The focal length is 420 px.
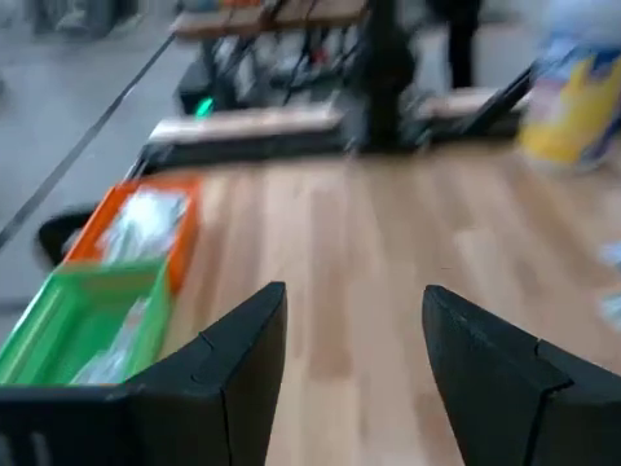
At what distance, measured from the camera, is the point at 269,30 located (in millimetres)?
1474

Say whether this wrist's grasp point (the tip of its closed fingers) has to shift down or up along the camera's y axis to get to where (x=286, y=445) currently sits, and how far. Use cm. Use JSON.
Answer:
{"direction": "down", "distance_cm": 13.8}

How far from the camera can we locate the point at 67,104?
11.045ft

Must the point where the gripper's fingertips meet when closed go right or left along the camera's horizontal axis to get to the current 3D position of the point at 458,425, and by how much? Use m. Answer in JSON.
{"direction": "right", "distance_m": 0.017}

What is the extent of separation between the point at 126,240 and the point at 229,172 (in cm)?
22.3

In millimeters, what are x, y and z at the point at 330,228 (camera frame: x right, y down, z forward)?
(24, -5, 504)

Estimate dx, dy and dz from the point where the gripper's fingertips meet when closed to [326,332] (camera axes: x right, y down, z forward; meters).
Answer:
(0.001, 0.071, 0.277)

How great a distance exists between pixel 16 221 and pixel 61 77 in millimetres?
2451

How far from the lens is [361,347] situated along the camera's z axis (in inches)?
14.51

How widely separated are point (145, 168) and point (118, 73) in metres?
3.84

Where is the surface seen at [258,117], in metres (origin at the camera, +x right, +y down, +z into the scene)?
(-0.093, -0.207, 0.755)

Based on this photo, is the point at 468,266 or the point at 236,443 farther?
the point at 468,266

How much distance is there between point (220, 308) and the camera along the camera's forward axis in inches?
16.68

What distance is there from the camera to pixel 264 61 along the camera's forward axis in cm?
271.5

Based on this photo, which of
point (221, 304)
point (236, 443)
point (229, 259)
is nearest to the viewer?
point (236, 443)

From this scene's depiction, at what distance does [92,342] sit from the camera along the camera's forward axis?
39.9cm

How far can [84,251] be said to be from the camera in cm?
44.1

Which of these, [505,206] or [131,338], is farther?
[505,206]

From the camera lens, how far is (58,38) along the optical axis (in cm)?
502.7

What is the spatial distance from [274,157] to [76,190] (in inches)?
81.74

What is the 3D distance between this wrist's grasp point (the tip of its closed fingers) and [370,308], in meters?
0.30

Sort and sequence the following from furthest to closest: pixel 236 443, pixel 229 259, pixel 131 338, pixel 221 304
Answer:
pixel 229 259 > pixel 221 304 > pixel 131 338 > pixel 236 443

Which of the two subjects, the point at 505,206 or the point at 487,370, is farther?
the point at 505,206

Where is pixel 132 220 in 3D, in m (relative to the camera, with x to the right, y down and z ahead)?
(-0.193, -0.013, 0.460)

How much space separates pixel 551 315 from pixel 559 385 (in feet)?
1.20

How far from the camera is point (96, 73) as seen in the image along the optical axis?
3.95 meters

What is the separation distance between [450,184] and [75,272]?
1.458ft
